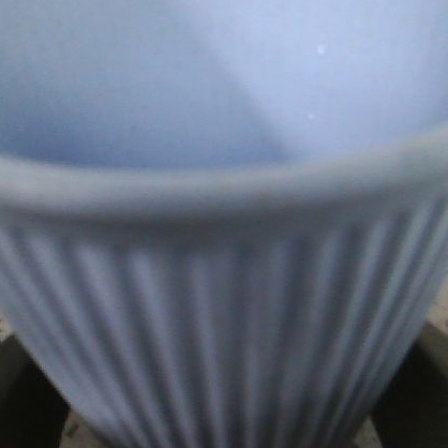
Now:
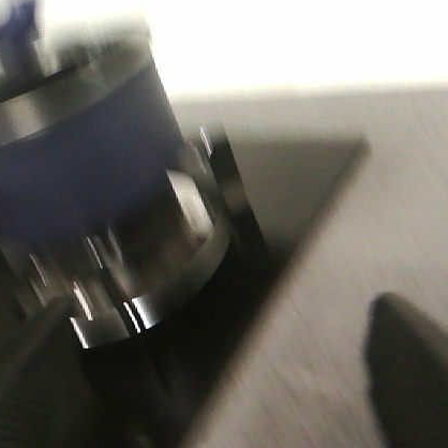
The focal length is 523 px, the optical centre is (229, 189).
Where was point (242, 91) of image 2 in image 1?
out of view
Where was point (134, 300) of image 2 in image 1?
out of view
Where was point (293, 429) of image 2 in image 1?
out of view
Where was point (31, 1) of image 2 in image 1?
out of view
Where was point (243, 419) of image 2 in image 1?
out of view
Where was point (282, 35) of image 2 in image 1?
out of view
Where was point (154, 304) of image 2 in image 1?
out of view
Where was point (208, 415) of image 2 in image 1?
out of view
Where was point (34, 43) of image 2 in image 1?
out of view
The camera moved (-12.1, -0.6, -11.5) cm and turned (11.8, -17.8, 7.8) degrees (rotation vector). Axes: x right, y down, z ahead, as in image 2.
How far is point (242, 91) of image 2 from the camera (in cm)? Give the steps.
In image 1: out of view, so can't triangulate
Estimated depth ≈ 62.5 cm
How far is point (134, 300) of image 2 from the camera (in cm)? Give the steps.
In image 1: out of view, so can't triangulate
Estimated depth ≈ 34.8 cm
